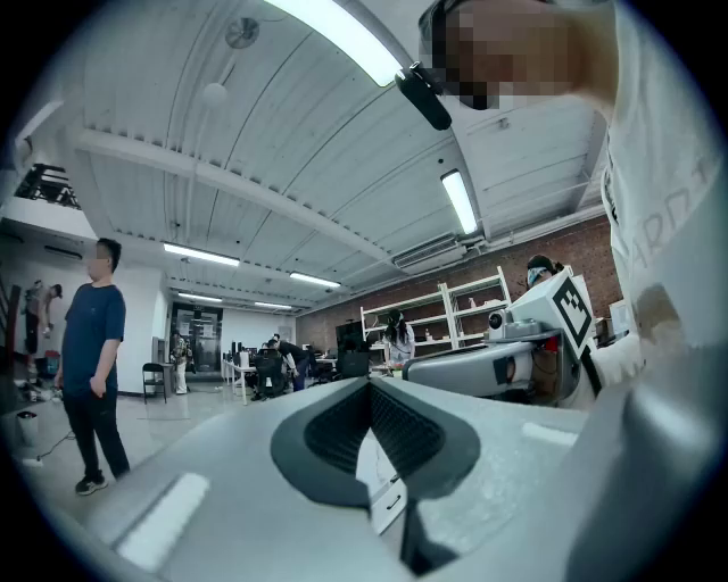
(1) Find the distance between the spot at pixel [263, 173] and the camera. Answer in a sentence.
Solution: Its depth is about 1.48 m.
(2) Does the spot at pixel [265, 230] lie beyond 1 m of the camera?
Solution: yes
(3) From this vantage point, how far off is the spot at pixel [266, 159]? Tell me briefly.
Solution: Around 1.34 m.
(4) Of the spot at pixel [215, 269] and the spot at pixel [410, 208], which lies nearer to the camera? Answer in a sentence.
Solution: It's the spot at pixel [410, 208].
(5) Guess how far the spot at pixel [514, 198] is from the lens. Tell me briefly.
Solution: Around 1.95 m.
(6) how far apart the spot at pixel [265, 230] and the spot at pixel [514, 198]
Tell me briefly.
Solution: Around 3.92 m, point to point.
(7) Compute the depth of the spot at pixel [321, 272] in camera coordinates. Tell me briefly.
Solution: About 4.08 m.
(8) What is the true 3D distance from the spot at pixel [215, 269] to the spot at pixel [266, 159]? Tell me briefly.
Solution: 3.24 m
